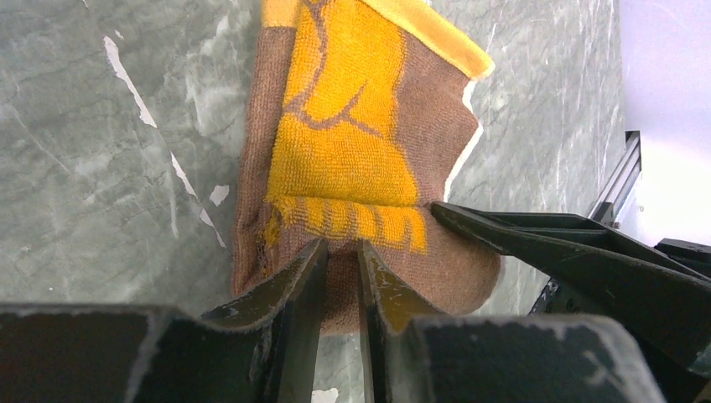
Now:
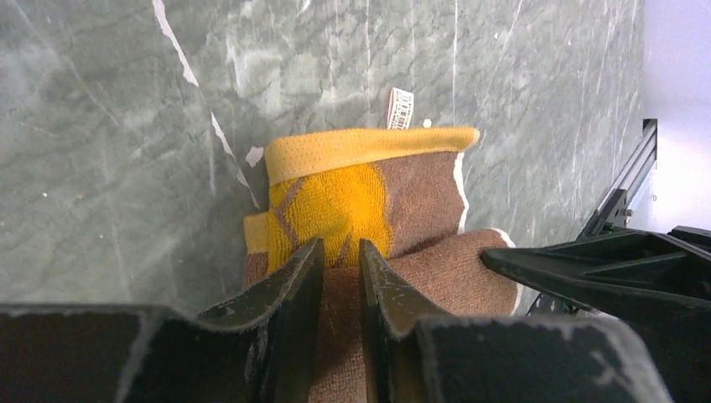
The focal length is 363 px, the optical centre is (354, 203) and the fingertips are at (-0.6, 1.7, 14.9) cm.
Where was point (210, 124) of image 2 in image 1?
[170, 165]
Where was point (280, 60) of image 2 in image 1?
[244, 96]
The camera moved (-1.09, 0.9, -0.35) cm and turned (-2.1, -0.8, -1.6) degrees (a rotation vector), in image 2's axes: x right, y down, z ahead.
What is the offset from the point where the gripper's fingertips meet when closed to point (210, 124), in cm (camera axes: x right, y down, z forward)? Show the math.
In image 1: (170, 165)
Lens distortion: small
With the camera's turn undone = (170, 165) rotated by (2.1, 0.8, 1.6) degrees = (177, 147)
Disparity in x = 177 − 210 = -33 px
Pixels from centre = 177 − 354 = -177 px
Depth = (focal length × move right − pixels from centre × move ahead) / disparity = (363 × (-1.09) − (-177) × (-0.35)) / (-33) = (-395.67 − 61.95) / (-33) = -457.62 / (-33) = 13.9 cm
Right of the camera = (x − centre x) × depth / focal length = (210 − 354) × 13.9 / 363 = -5.5 cm
Down from the camera = (y − centre y) × depth / focal length = (124 − 203) × 13.9 / 363 = -3.0 cm
Offset = (right, down, depth) − fingertips = (-5.5, -3.0, 13.9) − (-0.6, 1.7, 14.9) = (-4.9, -4.7, -1.0) cm
Is that point where the fingertips would close? no
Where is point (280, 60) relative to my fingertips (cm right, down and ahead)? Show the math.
In image 1: (244, 96)
Lens distortion: small
With the camera's turn undone = (244, 96) rotated by (2.1, 0.8, 1.6) degrees = (251, 79)
Disparity in x = 251 − 280 = -29 px
Pixels from centre = 251 − 354 = -103 px
Depth = (focal length × move right − pixels from centre × move ahead) / disparity = (363 × (-1.09) − (-103) × (-0.35)) / (-29) = (-395.67 − 36.05) / (-29) = -431.72 / (-29) = 14.9 cm
Right of the camera = (x − centre x) × depth / focal length = (280 − 354) × 14.9 / 363 = -3.0 cm
Down from the camera = (y − centre y) × depth / focal length = (60 − 203) × 14.9 / 363 = -5.9 cm
Offset = (right, down, depth) − fingertips = (-3.0, -5.9, 14.9) − (-0.6, 1.7, 14.9) = (-2.4, -7.6, 0.0) cm
Is that point where the fingertips would close? no
